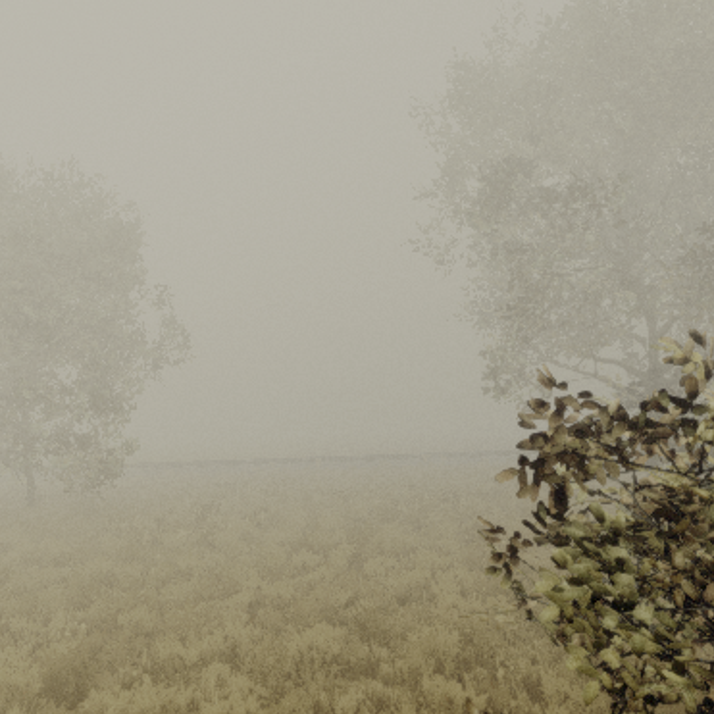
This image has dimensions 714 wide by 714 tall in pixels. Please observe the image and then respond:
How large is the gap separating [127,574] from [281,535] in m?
4.58

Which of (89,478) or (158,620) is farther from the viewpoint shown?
(89,478)

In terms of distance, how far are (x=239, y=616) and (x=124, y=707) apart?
3.24m

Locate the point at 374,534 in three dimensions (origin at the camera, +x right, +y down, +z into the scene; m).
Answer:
(0.33, 4.29, 15.42)

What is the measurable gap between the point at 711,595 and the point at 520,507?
15.5 meters

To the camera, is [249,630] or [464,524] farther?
[464,524]

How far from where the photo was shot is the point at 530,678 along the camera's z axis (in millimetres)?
7648

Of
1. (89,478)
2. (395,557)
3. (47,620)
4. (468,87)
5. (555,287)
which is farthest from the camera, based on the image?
(468,87)

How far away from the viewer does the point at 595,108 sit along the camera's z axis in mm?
18932

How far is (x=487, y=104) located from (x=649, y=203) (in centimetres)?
676

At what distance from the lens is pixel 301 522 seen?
17015 mm

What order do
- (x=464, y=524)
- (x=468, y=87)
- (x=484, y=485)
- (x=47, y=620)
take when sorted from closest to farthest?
(x=47, y=620)
(x=464, y=524)
(x=468, y=87)
(x=484, y=485)

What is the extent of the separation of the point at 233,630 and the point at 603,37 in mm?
18436

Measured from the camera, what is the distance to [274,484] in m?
25.6

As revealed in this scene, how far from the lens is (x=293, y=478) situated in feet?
90.9

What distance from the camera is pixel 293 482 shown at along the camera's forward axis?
2686 cm

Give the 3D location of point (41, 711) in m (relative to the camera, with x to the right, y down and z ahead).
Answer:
(-3.35, 3.72, 6.40)

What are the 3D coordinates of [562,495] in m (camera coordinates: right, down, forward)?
(1.44, 0.97, 4.61)

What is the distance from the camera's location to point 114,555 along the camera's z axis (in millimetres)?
14030

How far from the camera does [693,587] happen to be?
428cm

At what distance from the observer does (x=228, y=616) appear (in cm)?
968

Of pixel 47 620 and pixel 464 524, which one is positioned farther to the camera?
pixel 464 524

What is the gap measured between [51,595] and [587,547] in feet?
29.8
